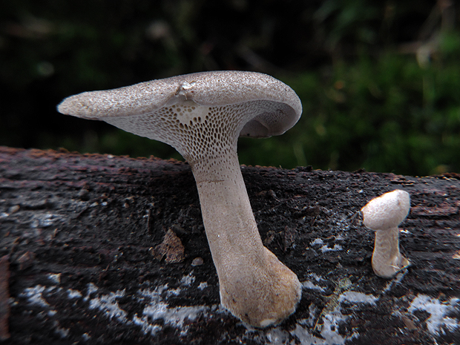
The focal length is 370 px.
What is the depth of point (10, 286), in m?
0.061
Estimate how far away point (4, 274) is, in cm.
6.1
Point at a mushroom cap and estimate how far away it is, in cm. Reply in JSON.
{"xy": [199, 91], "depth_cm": 5.5}
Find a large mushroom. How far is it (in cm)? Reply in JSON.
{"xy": [216, 169], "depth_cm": 6.5}
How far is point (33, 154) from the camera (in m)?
0.077
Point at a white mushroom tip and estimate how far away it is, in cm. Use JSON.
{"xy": [386, 210], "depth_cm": 5.7}
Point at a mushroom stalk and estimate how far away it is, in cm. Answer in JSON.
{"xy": [241, 248], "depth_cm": 6.3}
